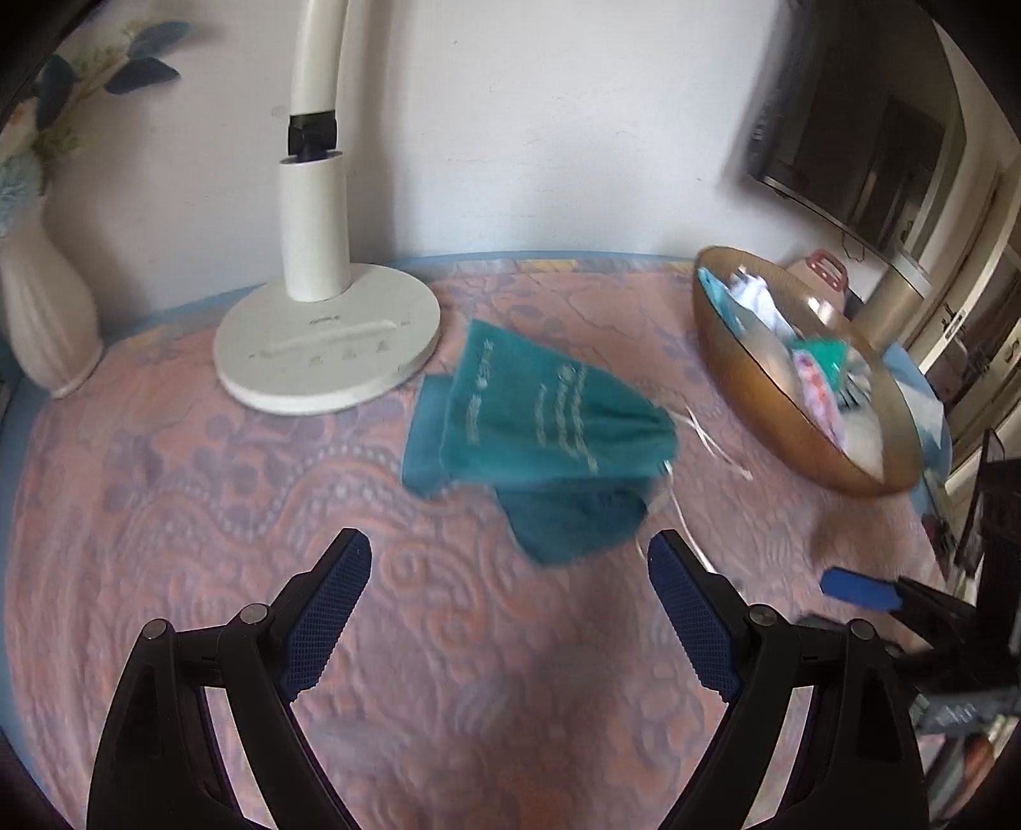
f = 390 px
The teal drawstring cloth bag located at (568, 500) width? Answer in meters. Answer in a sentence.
A gripper closing on the teal drawstring cloth bag located at (568, 500) needs an opening of about 0.090 meters.
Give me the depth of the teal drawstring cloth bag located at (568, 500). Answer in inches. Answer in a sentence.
The teal drawstring cloth bag located at (568, 500) appears at a camera distance of 7.7 inches.
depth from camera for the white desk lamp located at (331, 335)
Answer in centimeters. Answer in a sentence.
The estimated depth of the white desk lamp located at (331, 335) from the camera is 21.8 centimeters.
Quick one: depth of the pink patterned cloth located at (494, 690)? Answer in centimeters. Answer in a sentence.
From the lens, the pink patterned cloth located at (494, 690) is about 13.7 centimeters away.
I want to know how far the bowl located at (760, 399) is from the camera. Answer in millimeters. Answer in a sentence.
The camera is separated from the bowl located at (760, 399) by 194 millimeters.
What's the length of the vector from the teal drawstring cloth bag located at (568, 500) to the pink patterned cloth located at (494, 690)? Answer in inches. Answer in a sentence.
The actual distance between the teal drawstring cloth bag located at (568, 500) and the pink patterned cloth located at (494, 690) is close to 3.9 inches.
